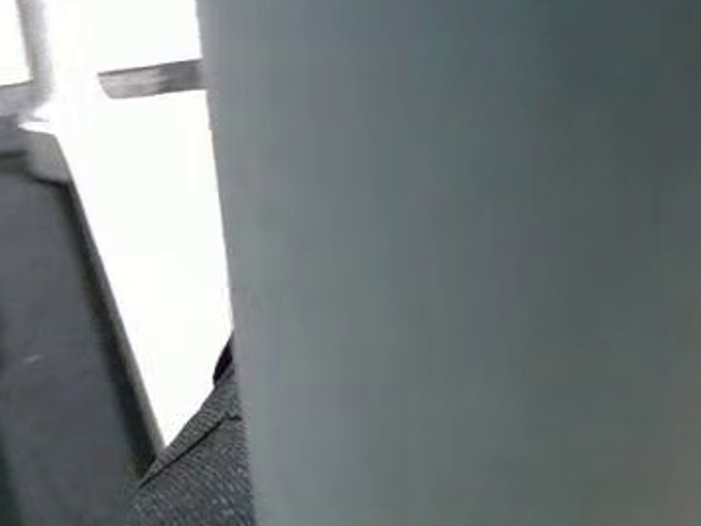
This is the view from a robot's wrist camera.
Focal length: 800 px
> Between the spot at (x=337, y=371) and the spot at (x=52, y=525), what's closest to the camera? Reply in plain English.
The spot at (x=337, y=371) is the nearer one.
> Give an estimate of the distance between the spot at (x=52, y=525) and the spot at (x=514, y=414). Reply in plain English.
That's roughly 270 mm.
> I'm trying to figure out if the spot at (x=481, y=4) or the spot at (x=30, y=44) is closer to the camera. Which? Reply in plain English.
It looks like the spot at (x=481, y=4) is nearer.
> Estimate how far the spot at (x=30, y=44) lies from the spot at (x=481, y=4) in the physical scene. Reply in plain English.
approx 512 mm
